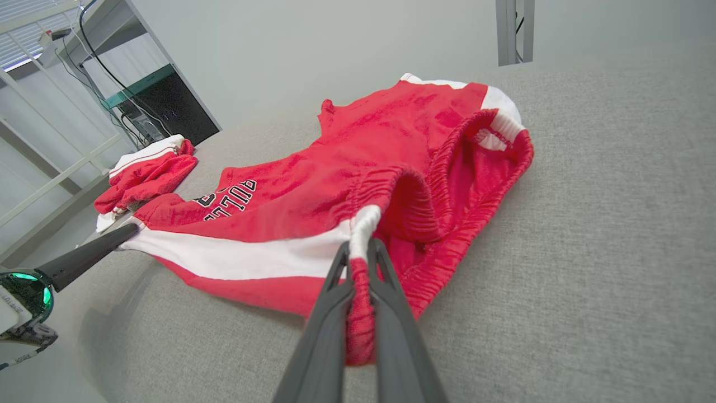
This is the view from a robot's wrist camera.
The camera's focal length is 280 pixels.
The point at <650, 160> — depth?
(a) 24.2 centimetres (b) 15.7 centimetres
(b)
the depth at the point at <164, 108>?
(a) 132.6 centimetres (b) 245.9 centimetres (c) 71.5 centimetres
(a)
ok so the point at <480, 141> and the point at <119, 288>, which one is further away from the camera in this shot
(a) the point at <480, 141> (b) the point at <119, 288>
(b)
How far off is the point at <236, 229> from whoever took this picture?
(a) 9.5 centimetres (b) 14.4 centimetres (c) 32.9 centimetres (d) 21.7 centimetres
(d)
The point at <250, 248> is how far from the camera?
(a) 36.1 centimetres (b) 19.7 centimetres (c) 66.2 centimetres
(b)
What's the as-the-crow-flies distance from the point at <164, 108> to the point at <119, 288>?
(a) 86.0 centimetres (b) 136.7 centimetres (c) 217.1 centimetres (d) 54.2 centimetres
(b)
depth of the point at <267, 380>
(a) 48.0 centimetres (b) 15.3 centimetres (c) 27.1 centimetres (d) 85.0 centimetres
(b)
